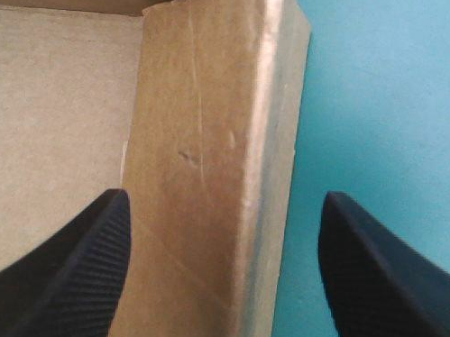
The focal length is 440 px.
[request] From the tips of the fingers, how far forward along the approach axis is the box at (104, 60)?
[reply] 124 millimetres from the fingertips.
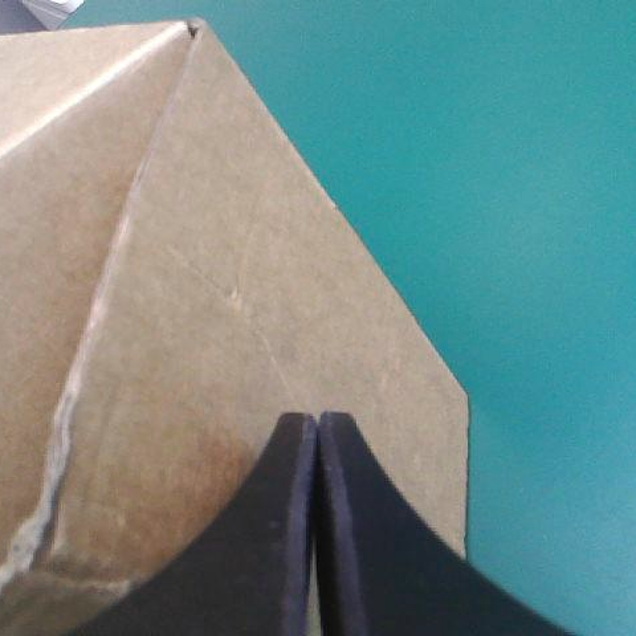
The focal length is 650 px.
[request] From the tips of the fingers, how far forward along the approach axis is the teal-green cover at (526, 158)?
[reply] 192 millimetres from the fingertips.
